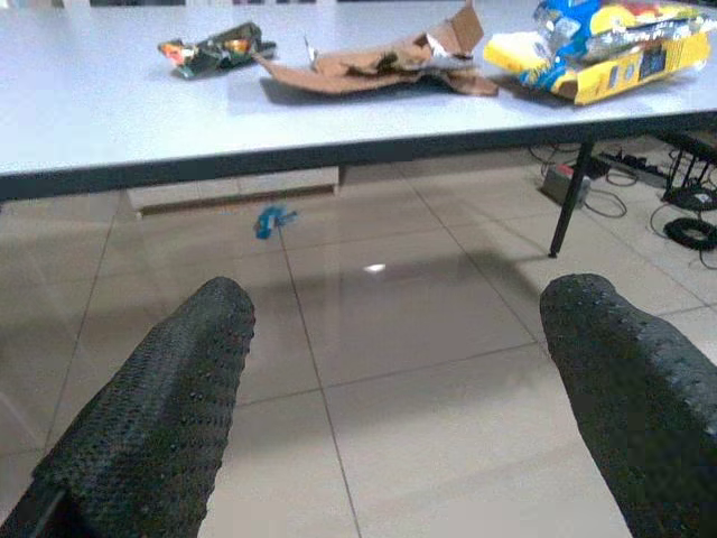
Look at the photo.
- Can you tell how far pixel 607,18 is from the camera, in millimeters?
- Around 400 millimeters.
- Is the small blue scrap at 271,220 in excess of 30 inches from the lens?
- yes
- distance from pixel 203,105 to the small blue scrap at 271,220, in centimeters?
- 109 centimeters or so.
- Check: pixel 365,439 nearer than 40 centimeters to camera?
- no
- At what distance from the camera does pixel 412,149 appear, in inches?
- The depth is 14 inches.
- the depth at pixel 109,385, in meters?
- Looks like 0.07 meters.
